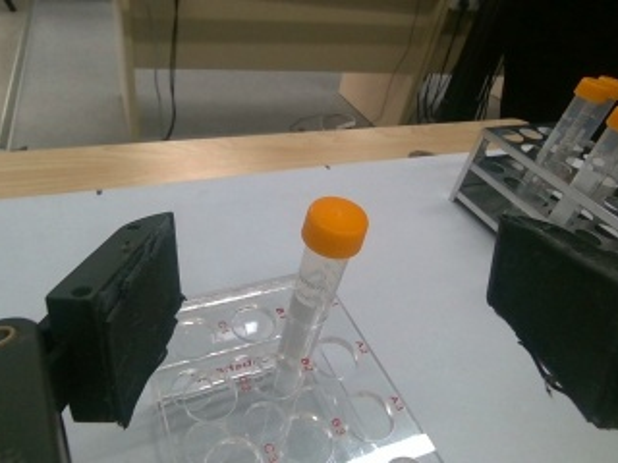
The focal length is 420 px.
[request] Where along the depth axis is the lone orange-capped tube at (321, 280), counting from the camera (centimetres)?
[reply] 14.9
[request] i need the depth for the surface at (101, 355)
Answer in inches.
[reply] 2.5
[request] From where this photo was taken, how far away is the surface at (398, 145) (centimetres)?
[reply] 50.6
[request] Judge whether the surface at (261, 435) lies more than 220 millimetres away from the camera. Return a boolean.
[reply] False
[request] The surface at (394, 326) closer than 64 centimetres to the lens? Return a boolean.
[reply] True
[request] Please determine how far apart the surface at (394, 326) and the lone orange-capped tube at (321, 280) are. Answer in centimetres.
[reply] 13.4
